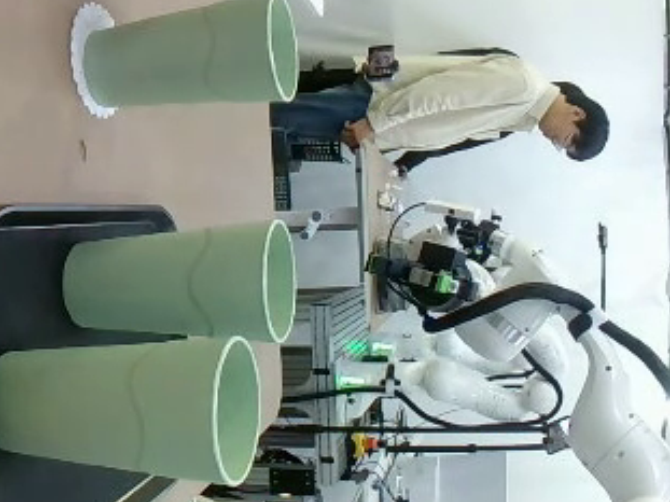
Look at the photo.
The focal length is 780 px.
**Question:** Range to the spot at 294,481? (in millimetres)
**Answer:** About 2492 mm from the camera.

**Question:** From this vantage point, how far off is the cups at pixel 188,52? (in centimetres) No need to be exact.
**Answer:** Approximately 58 cm.

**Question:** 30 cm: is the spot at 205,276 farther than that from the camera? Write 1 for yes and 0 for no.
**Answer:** 1

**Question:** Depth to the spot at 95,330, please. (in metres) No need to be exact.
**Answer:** 0.59 m, roughly.

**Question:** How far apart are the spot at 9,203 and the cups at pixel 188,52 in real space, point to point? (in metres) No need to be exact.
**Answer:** My estimate is 0.18 m.

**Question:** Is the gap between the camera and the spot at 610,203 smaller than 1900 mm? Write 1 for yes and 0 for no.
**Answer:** 0

